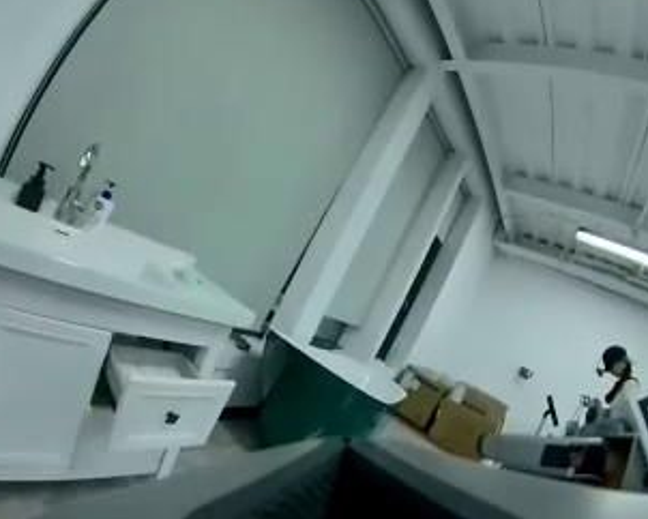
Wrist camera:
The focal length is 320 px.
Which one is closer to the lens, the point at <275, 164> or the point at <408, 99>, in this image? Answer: The point at <275, 164>.
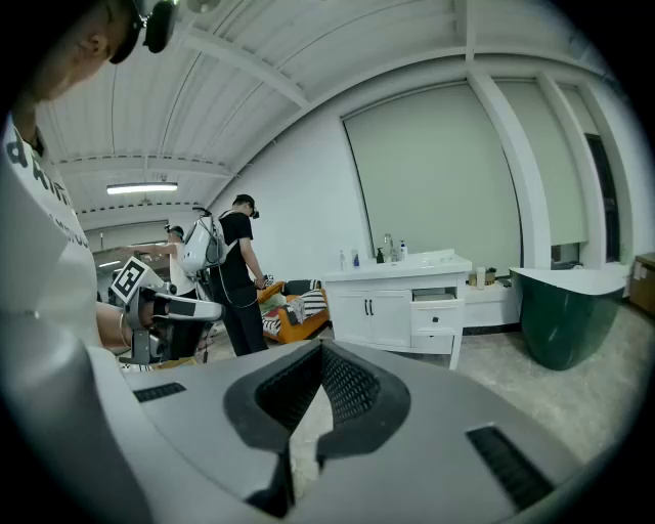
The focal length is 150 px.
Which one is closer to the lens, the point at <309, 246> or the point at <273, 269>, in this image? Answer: The point at <309, 246>.
